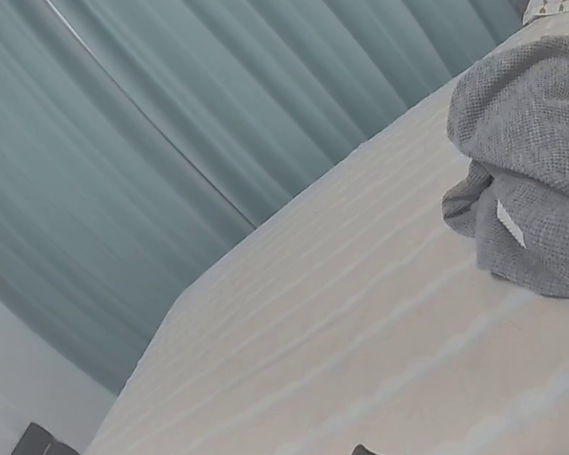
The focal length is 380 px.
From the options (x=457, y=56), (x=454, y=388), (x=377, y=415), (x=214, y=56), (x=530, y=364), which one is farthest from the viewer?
(x=214, y=56)

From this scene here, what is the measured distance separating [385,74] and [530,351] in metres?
1.308

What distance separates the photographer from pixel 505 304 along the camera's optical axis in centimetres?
22.7

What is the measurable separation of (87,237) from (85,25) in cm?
94.8

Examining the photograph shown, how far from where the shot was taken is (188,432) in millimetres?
465

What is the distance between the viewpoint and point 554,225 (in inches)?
7.05

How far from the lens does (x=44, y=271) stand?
197.7 centimetres

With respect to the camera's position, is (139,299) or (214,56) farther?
(139,299)

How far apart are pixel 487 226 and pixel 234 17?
4.447 feet

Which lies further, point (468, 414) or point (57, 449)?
point (57, 449)

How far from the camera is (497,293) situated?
241 millimetres

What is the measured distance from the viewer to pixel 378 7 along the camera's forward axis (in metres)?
1.225

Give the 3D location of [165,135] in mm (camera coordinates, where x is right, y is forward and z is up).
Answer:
(-489, 1545, 373)

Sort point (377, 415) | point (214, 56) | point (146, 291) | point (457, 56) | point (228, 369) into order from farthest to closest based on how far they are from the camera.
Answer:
point (146, 291), point (214, 56), point (457, 56), point (228, 369), point (377, 415)

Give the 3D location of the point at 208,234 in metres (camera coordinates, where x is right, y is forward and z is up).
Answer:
(-0.333, 1.674, -0.025)

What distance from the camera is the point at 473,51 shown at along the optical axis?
1218mm

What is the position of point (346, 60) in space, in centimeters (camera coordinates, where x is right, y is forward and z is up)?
(20.2, 131.4, 60.9)

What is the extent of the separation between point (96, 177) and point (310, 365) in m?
1.624

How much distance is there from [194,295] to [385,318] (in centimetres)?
96.9

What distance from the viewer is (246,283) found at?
2.663 feet

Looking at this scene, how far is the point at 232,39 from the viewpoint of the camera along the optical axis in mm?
1356

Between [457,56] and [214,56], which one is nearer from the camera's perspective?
[457,56]

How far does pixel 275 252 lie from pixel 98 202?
1240 mm
